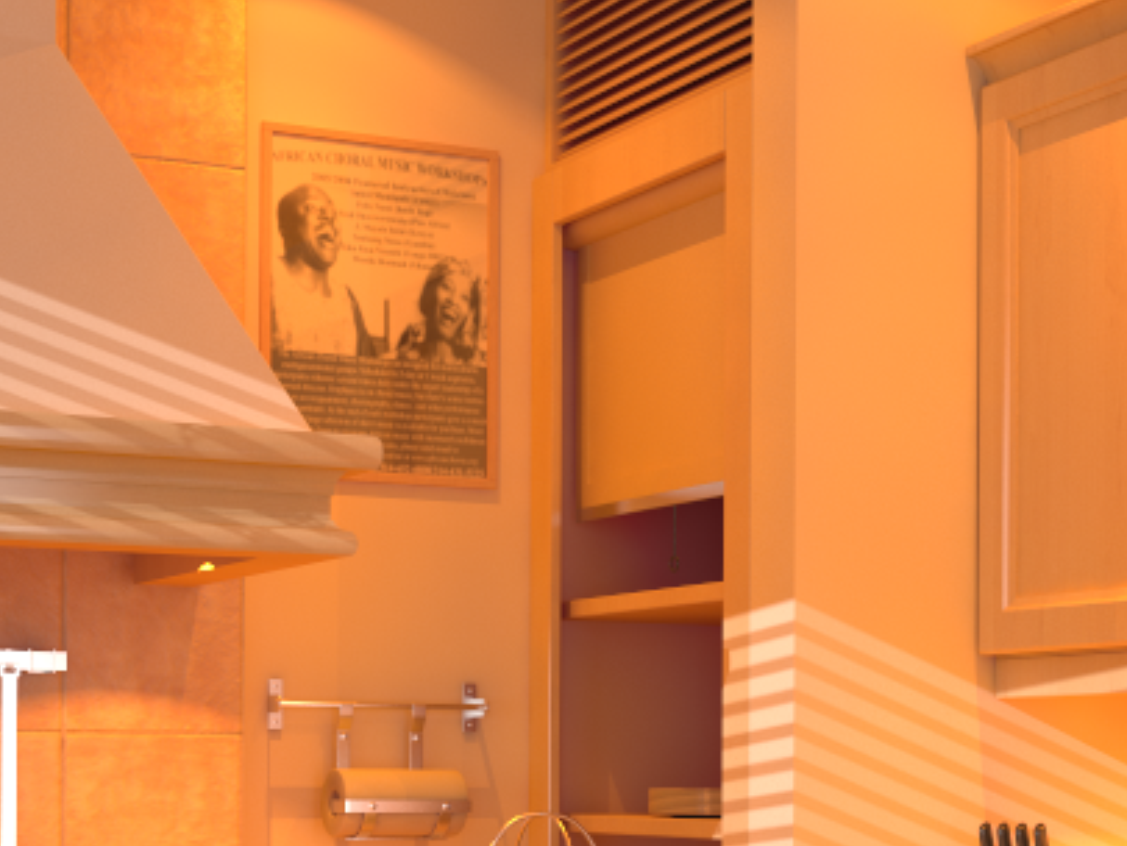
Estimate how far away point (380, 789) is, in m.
3.38
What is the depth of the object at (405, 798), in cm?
342.8
